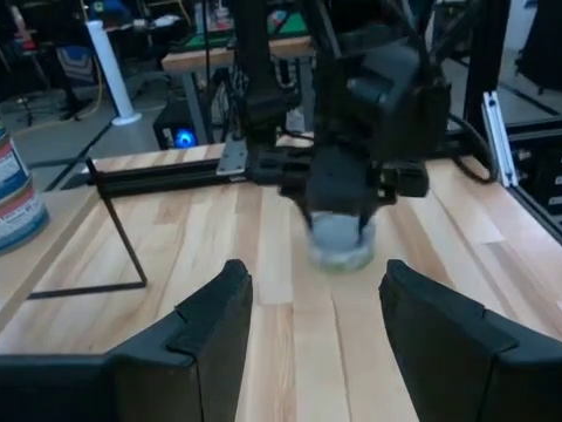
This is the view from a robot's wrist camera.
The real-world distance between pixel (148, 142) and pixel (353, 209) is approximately two thousand nine hundred ninety-three millimetres.
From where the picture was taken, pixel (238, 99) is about five hundred seventy-eight millimetres away.
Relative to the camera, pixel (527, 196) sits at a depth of five hundred twenty-nine millimetres.
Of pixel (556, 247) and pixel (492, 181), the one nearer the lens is pixel (556, 247).
